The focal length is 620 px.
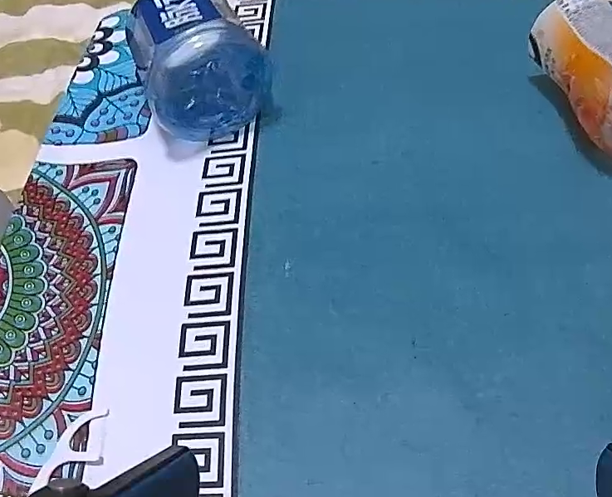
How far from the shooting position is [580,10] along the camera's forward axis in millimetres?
288

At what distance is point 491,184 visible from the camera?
0.958ft

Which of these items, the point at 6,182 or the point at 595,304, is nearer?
the point at 595,304

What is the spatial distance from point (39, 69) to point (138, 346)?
1.973 ft

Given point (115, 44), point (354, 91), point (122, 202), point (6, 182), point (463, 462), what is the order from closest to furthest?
1. point (463, 462)
2. point (122, 202)
3. point (354, 91)
4. point (115, 44)
5. point (6, 182)

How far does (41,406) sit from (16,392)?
13 millimetres

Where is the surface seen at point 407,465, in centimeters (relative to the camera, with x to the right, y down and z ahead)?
(3.6, 8.0, 21.6)

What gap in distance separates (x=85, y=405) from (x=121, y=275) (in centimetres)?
6.4

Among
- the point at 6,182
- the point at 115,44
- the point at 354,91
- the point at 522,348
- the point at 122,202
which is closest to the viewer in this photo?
the point at 522,348

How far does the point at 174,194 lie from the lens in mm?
305

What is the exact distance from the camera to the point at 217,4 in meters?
0.314

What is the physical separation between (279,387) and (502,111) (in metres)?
0.193

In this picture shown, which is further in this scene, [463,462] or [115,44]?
[115,44]

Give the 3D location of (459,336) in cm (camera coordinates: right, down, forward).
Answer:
(6.2, 3.6, 24.6)

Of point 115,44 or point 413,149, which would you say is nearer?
point 413,149

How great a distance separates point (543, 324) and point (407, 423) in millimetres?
73

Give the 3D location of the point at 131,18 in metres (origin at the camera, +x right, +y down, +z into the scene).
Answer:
(-0.101, -0.130, 0.326)

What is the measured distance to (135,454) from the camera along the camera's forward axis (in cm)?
22.7

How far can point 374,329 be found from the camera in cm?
25.1

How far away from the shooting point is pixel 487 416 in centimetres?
22.4

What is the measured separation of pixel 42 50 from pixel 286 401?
27.19 inches

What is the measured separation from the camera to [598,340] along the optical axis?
238mm

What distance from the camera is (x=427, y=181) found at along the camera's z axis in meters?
0.296
